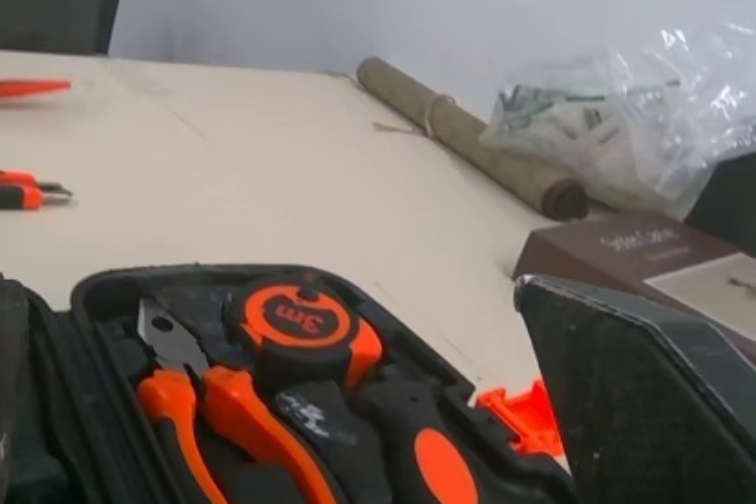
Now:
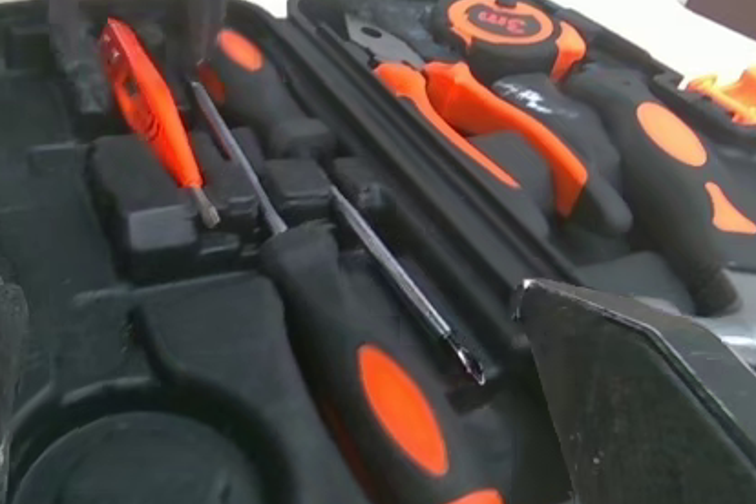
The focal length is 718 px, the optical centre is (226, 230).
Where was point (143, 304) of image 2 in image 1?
out of view
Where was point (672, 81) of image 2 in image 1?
[463, 395]
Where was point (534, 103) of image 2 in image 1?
[313, 422]
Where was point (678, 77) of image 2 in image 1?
[469, 390]
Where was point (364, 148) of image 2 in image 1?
[99, 496]
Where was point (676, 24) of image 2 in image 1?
[500, 298]
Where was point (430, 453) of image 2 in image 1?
out of view
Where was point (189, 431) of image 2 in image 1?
out of view
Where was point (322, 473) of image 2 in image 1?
out of view
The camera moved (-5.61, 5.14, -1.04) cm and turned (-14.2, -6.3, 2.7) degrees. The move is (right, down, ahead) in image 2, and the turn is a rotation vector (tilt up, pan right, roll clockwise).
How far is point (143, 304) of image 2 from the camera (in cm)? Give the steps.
Same point in image 1: out of view, so can't triangulate
Depth ≈ 17.5 cm
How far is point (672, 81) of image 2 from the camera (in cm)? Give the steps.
Same point in image 1: (463, 395)
Lens distortion: small
Corrected for the turn = (463, 395) rotated by (14.2, 6.3, -2.7) degrees = (551, 204)
Disparity in y = 204 − 81 = 123 px
Pixels from centre = 204 − 230 = -26 px
Depth = (focal length × move down − pixels from centre × move ahead) / disparity = (718 × 5.14 − (-26) × (-1.04)) / 123 = (3690.52 − 27.04) / 123 = 3663.48 / 123 = 29.8 cm
